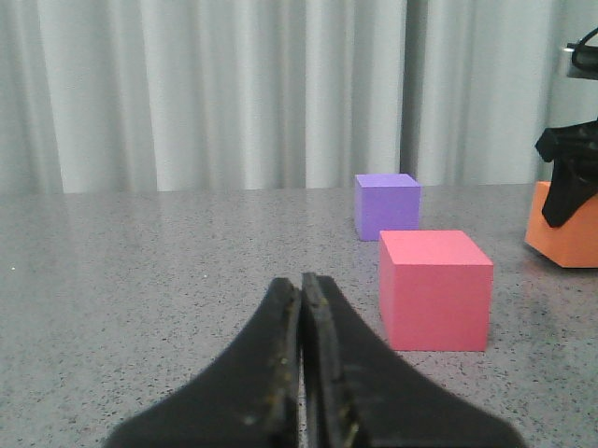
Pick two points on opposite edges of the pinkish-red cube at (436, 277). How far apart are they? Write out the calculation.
Real size: about 8.2 cm
Opposite edges: (436, 230), (436, 350)
Size in pixels = 350 - 230 = 120 px
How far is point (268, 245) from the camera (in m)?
0.483
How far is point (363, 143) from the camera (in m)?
0.724
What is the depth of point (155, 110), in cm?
68.2
